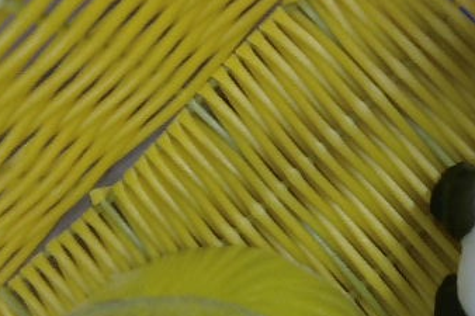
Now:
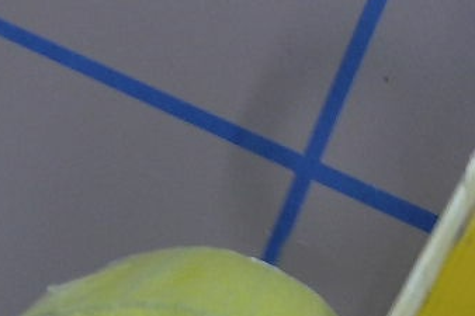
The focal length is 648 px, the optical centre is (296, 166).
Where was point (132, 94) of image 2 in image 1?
out of view
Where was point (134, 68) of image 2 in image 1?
out of view
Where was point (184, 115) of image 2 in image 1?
out of view
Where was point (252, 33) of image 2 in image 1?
out of view
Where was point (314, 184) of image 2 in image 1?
out of view
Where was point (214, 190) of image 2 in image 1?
out of view
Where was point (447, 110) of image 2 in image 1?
out of view
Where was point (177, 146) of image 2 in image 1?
out of view
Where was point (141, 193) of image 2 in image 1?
out of view
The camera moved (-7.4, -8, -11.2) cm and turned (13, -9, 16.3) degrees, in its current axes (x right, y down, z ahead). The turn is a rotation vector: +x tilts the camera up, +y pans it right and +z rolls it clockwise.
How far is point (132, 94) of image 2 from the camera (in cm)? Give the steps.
Match in image 1: out of view, so can't triangulate
Depth ≈ 37.4 cm
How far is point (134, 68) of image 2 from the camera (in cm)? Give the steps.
Match in image 1: out of view, so can't triangulate
Depth ≈ 37.5 cm
